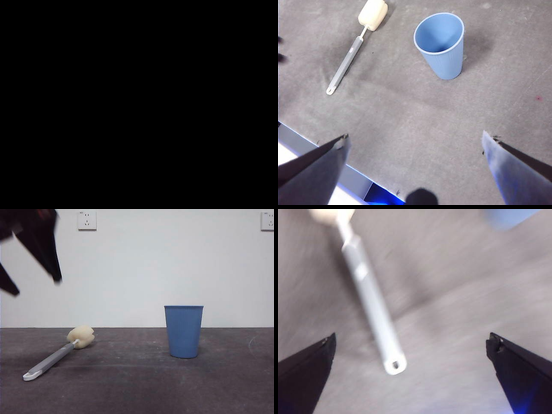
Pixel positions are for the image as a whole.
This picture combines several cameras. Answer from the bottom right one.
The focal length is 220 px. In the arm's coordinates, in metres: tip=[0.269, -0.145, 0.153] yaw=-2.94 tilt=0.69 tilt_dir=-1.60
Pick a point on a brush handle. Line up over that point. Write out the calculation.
Brush handle: pixel (372, 310)
Spot straight below the gripper: (390, 360)
Error right in the picture ≈ -0.024 m
Error up in the picture ≈ 0.057 m
Picture right, in the arm's axes = (cos(yaw), sin(yaw)) = (cos(-2.94), sin(-2.94)) = (-0.980, -0.200)
Picture up, in the arm's axes = (-sin(yaw), cos(yaw)) = (0.200, -0.980)
Move = error right × picture right + error up × picture up = -0.024 × (-0.980, -0.200) + 0.057 × (0.200, -0.980) = (0.035, -0.051) m
New position = tip + move = (0.269, -0.145) + (0.035, -0.051) = (0.304, -0.196) m
Length of the move = √(0.035² + (-0.051)²) = 0.062 m
Lined up to begin with (within 0.02 m)? 0.062 ≥ 0.02, so no
